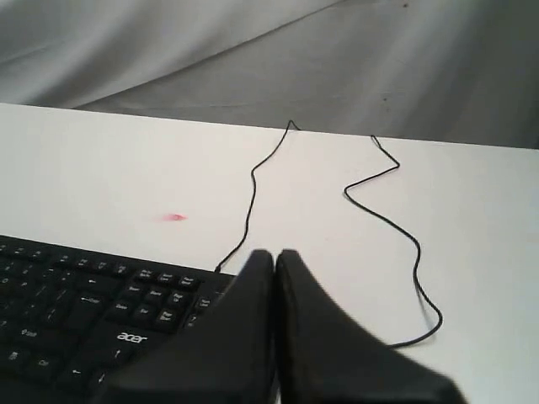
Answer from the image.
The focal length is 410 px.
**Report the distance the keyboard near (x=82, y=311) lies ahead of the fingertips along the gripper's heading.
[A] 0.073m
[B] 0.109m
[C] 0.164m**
C

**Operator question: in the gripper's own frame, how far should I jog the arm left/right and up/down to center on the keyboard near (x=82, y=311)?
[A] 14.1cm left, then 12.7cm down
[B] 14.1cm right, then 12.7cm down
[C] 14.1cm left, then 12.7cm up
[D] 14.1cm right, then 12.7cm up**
A

